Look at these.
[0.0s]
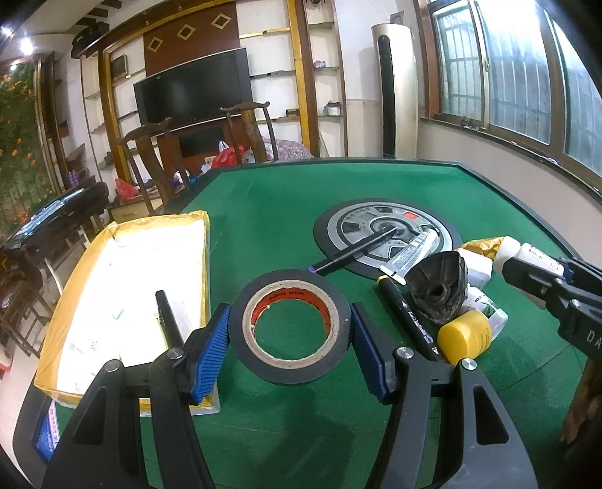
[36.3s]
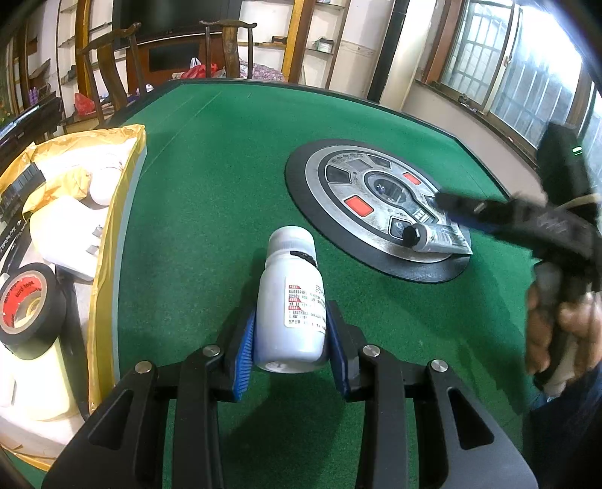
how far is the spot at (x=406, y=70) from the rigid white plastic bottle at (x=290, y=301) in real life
approx 196.0 cm

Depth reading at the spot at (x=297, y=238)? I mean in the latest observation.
About 13.2 cm.

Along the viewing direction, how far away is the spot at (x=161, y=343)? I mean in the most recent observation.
Close to 10.5 cm.

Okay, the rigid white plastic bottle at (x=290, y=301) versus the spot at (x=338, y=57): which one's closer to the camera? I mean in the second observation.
That would be the rigid white plastic bottle at (x=290, y=301).

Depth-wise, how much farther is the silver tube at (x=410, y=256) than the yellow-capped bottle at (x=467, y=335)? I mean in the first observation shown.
Looks like 12.0 cm.

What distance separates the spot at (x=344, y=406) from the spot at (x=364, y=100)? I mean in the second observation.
Approximately 62.2 cm.

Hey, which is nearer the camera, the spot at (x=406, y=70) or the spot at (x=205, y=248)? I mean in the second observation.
The spot at (x=205, y=248) is in front.

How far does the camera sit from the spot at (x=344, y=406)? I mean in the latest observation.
Looks like 10.0 cm.

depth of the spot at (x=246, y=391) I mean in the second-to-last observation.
Estimated at 14.9 cm.

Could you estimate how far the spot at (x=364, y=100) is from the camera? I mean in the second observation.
Approximately 48.6 cm.

